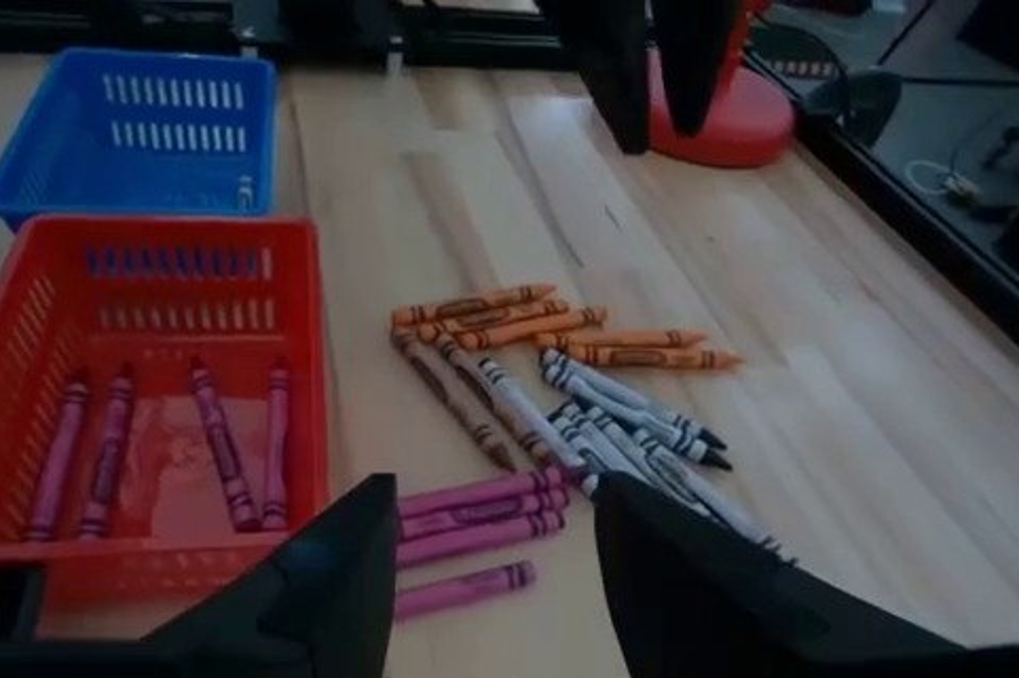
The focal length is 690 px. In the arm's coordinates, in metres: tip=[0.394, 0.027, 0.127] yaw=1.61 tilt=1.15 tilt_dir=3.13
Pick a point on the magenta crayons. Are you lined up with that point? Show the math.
Magenta crayons: at (476, 507)
Going straight down, the gripper lands: below the picture
Error right in the picture ≈ 0.019 m
Error up in the picture ≈ 0.087 m
Picture right, in the arm's axes = (cos(yaw), sin(yaw)) = (cos(1.61), sin(1.61)) = (-0.039, 0.999)
Picture up, in the arm's axes = (-sin(yaw), cos(yaw)) = (-0.999, -0.039)
Move = error right * picture right + error up * picture up = 0.019 * (-0.039, 0.999) + 0.087 * (-0.999, -0.039) = (-0.088, 0.016) m
Goal = tip + move = (0.394, 0.027) + (-0.088, 0.016) = (0.306, 0.043) m
Length of the move = sqrt((-0.088)^2 + 0.016^2) = 0.089 m
Lined up (within 0.02 m)? 0.089 >= 0.02, so no
